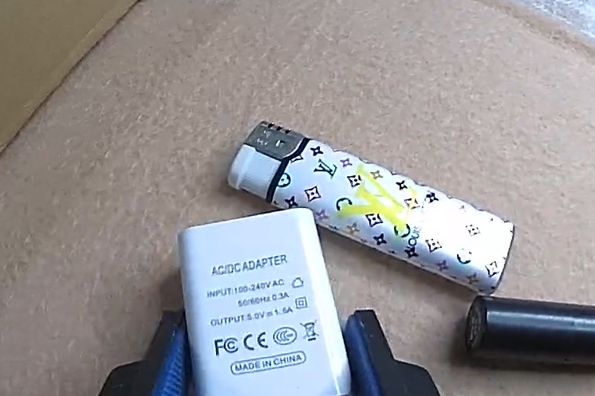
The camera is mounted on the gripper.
If the black cylinder at pixel <553, 334> were mistakenly moved to exactly where the patterned lighter at pixel <377, 210> is, would it shift to the right or left? Format: JSON
Answer: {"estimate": "left"}
Which way should the black cylinder at pixel <553, 334> be pushed to move it toward the nearest side edge of the photo, left or right? Format: JSON
Answer: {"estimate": "right"}
